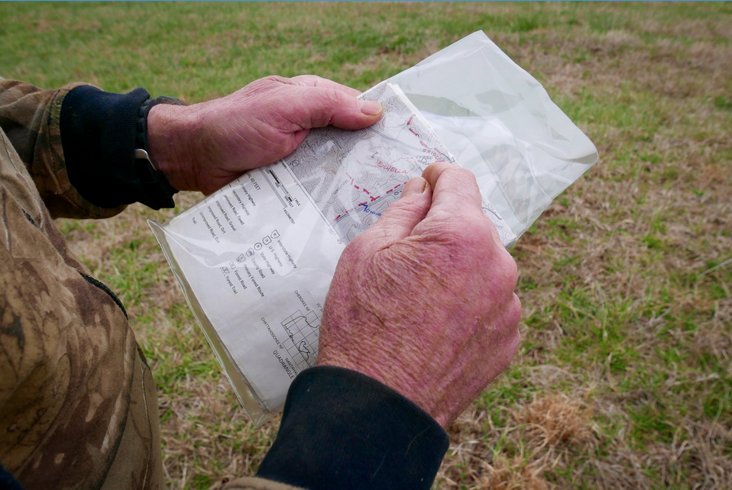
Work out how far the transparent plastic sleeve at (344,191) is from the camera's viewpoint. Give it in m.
Estimated at 0.344m.
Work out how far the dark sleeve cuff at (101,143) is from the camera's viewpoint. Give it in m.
Estimated at 0.372m.
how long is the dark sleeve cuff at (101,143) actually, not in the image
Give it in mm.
My estimate is 93mm.
